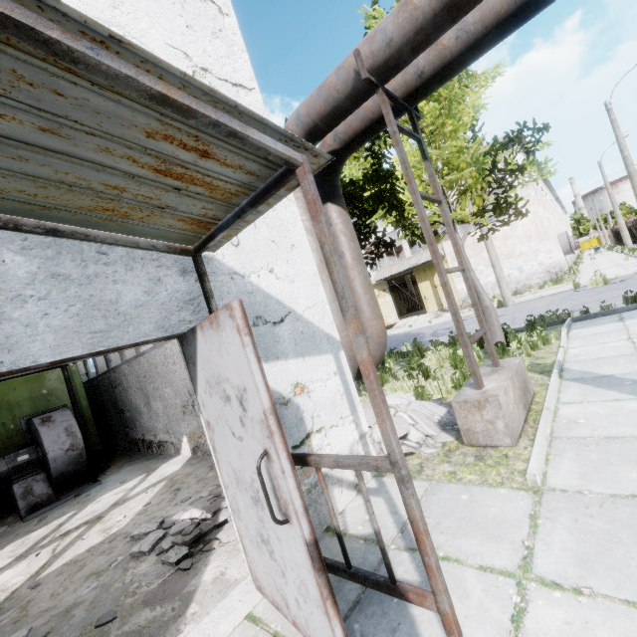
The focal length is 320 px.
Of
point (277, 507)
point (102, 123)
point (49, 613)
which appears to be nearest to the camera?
point (102, 123)

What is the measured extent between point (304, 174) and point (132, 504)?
6184 mm

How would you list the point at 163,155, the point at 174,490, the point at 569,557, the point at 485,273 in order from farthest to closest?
the point at 485,273, the point at 174,490, the point at 569,557, the point at 163,155

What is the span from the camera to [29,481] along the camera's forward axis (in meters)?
6.81

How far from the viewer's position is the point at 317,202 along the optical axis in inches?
75.7

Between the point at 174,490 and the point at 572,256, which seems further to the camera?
the point at 572,256

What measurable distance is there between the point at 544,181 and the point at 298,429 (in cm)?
4429

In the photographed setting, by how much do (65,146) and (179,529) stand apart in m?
4.02

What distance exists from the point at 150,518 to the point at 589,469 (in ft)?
17.9

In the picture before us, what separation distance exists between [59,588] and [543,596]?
476 cm

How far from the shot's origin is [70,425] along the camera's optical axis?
23.7 ft

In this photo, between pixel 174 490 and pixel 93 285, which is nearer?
pixel 93 285

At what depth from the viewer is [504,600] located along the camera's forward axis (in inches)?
78.5

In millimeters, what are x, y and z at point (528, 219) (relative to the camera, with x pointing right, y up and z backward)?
(13865, 6554, -21078)

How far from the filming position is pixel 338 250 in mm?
5926

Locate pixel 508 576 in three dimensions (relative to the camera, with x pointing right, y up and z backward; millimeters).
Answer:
(1273, -1734, -2139)

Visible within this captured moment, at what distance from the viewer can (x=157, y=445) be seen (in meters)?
8.55

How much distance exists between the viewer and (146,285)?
261cm

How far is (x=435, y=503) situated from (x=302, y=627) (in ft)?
5.42

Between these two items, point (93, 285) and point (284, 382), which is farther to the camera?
point (284, 382)

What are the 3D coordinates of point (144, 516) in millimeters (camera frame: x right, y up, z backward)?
(-2612, -2971, -4789)

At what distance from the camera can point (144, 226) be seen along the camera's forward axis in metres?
2.41

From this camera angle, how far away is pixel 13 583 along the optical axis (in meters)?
4.01
